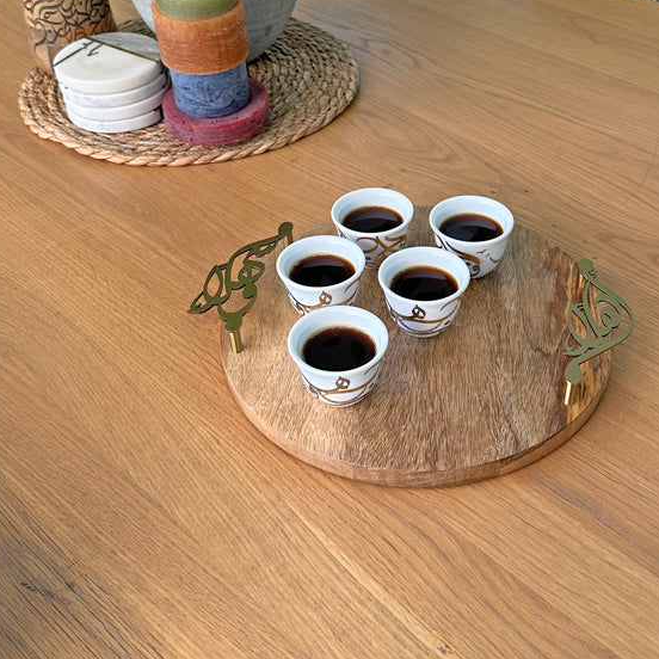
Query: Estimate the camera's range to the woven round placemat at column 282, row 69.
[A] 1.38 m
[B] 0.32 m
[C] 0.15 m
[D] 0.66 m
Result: A
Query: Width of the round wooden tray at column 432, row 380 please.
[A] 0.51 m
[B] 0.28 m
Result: B
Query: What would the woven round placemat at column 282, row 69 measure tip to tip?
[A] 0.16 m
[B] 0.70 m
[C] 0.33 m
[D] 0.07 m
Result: C
